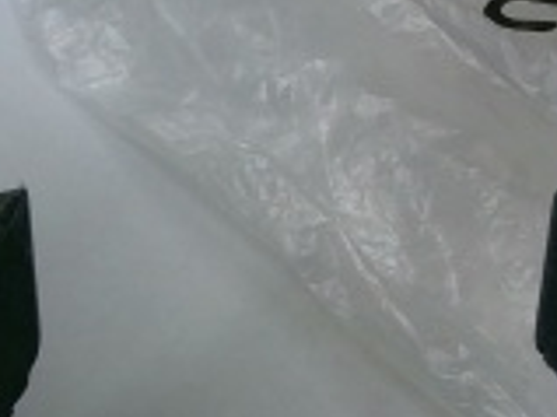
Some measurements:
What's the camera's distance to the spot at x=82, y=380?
around 0.198 m
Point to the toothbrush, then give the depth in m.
not visible
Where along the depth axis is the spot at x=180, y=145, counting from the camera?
around 0.239 m
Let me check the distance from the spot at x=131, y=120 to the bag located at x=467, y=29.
around 0.121 m
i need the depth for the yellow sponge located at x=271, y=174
not in the image
